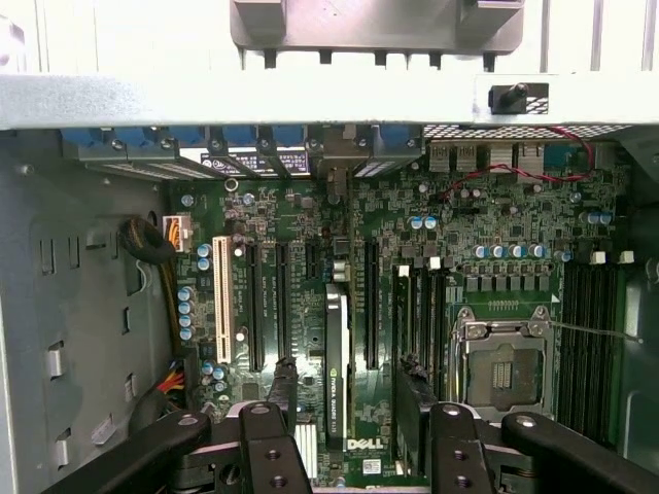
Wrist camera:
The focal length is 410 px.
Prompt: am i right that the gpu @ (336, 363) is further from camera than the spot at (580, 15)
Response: Nope.

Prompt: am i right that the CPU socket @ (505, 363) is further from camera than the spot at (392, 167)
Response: Yep.

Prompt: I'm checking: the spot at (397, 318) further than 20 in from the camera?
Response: Nope.

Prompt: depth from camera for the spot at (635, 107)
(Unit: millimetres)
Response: The camera is 130 mm from the spot at (635, 107).

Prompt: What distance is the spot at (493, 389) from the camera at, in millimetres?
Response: It's roughly 292 mm from the lens.

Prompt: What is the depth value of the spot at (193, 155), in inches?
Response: About 7.2 in from the camera.

